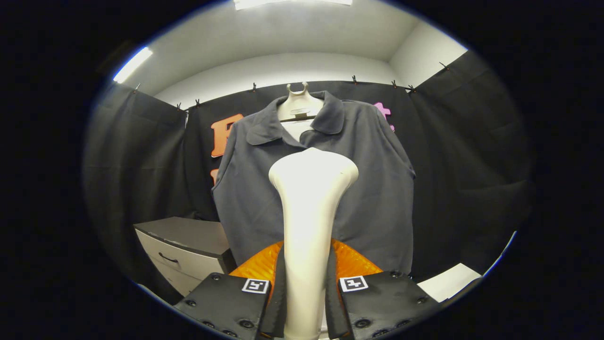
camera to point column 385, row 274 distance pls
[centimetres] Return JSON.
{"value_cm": 6.3}
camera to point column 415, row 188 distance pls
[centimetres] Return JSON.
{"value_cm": 82.7}
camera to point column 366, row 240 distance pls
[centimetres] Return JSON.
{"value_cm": 27.3}
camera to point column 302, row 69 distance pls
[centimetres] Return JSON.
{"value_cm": 123.2}
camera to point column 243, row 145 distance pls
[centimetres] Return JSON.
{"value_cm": 34.7}
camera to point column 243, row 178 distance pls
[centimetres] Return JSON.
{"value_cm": 32.8}
